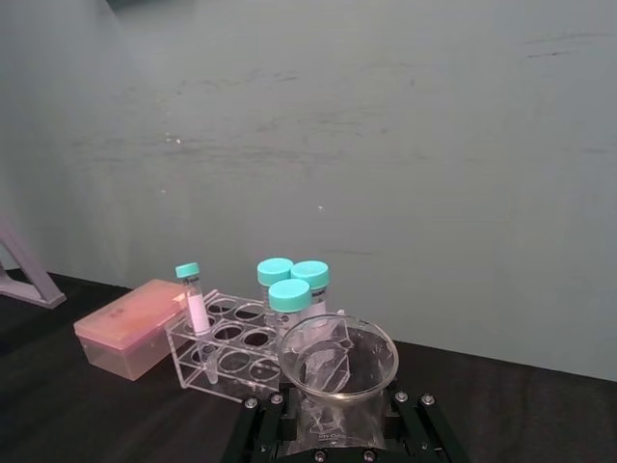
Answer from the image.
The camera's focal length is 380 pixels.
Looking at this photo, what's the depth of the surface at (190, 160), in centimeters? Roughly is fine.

82 centimeters.

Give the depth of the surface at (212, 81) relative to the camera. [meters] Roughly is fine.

0.73 meters.

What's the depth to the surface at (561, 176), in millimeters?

547 millimeters.

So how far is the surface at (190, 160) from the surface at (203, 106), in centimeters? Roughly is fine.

13 centimeters.

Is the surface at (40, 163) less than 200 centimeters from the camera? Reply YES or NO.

YES.

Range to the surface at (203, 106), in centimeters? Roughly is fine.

76 centimeters.

